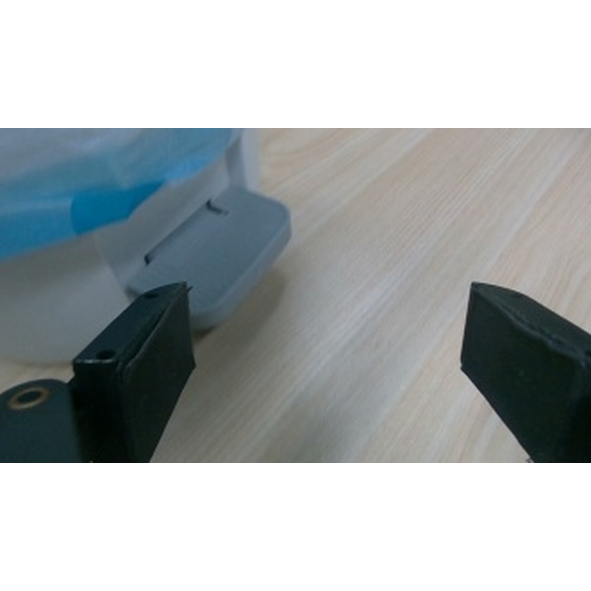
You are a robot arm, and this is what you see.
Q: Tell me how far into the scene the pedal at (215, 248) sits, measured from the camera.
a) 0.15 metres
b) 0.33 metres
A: a
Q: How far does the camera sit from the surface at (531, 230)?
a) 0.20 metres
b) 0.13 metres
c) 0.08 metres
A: a
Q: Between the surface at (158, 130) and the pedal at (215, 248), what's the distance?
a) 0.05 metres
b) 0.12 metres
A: a
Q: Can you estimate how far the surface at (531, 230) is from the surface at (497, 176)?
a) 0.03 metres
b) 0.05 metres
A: b
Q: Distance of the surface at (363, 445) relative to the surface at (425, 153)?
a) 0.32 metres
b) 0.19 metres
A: b
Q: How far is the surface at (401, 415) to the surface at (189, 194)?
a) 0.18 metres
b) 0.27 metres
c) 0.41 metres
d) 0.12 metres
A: d
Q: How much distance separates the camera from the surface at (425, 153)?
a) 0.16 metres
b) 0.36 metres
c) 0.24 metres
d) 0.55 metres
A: c
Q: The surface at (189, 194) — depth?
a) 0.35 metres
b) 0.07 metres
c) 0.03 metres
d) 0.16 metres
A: d
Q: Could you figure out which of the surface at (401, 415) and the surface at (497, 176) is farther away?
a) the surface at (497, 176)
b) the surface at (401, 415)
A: a
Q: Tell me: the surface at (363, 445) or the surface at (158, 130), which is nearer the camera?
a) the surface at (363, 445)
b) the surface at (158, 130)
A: b
